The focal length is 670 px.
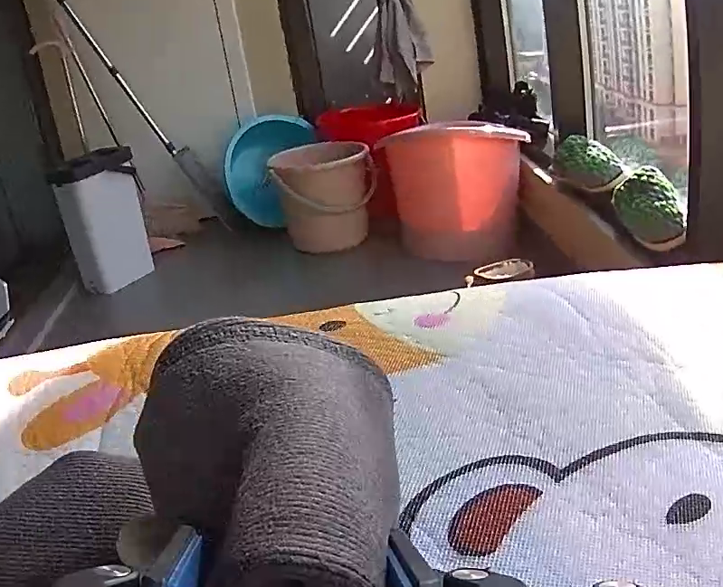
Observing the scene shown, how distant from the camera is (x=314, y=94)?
2.19m

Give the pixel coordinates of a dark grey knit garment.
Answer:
[273, 420]

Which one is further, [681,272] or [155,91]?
[155,91]

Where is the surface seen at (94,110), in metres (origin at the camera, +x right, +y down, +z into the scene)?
(-0.857, -0.624, 2.042)

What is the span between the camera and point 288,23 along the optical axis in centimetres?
209.2

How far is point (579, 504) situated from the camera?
0.22 m

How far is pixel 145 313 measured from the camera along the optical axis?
166.9 centimetres

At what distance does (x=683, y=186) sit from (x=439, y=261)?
72.5cm

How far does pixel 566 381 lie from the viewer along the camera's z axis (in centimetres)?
28.4

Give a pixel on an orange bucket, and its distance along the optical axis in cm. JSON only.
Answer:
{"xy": [454, 184], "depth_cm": 164.9}

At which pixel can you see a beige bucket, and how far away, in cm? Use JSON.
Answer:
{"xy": [328, 194], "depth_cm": 180.2}

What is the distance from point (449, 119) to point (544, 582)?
2.18 m

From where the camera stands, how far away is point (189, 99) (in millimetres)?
2094

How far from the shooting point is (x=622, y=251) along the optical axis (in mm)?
1212

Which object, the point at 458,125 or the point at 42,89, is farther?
the point at 42,89

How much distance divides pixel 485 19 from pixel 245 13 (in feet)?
2.56

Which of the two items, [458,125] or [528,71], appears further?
[528,71]

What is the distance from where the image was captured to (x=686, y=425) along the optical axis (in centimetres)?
25.0

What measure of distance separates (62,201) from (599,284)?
1680 mm

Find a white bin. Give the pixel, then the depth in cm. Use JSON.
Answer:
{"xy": [101, 221], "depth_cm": 174.8}

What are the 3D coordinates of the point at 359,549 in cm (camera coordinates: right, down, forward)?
(0.0, 4.2, 10.6)

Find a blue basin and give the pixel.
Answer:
(264, 148)
